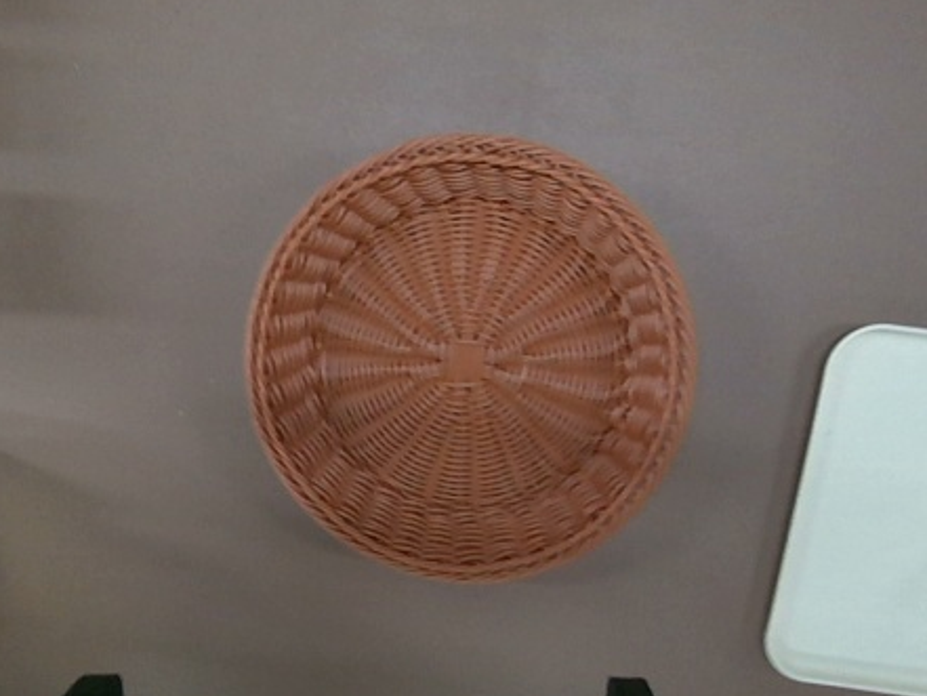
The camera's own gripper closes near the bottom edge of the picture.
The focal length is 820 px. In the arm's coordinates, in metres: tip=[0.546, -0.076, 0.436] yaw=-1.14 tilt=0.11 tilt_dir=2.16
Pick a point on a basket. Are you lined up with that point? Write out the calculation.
Basket: at (469, 354)
Spot straight below the gripper: (477, 392)
Offset right in the image: about -0.005 m
Offset up in the image: about 0.028 m
Image right, in the arm's axes = (cos(yaw), sin(yaw)) = (cos(-1.14), sin(-1.14)) = (0.418, -0.909)
Image up, in the arm's axes = (-sin(yaw), cos(yaw)) = (0.909, 0.418)
Move = offset right * image right + offset up * image up = -0.005 * (0.418, -0.909) + 0.028 * (0.909, 0.418) = (0.023, 0.016) m
New position = tip + move = (0.546, -0.076) + (0.023, 0.016) = (0.569, -0.060) m
Length of the move = sqrt(0.023^2 + 0.016^2) = 0.028 m
Lined up (within 0.02 m)? 0.028 >= 0.02, so no
